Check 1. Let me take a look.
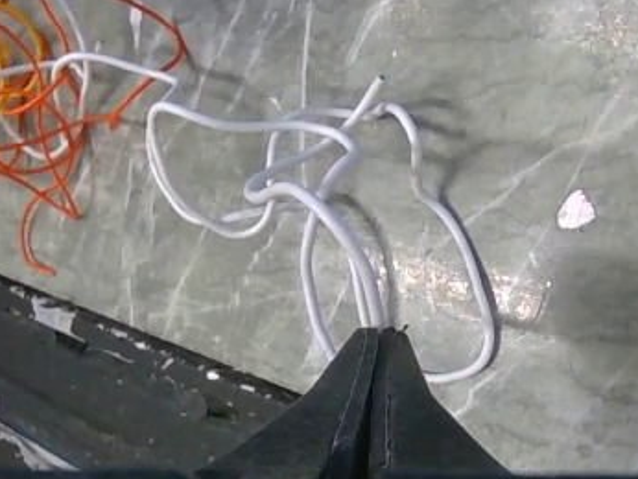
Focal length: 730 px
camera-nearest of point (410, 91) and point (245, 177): Point (410, 91).
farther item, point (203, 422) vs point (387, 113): Point (203, 422).
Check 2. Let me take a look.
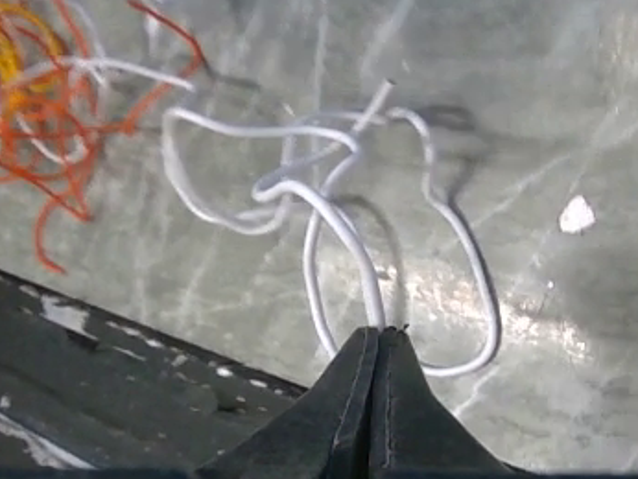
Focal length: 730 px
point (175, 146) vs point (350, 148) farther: Point (175, 146).
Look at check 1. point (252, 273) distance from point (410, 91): 8.2 cm.
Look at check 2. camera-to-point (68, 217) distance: 32.0 cm.
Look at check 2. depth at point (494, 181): 19.8 cm.
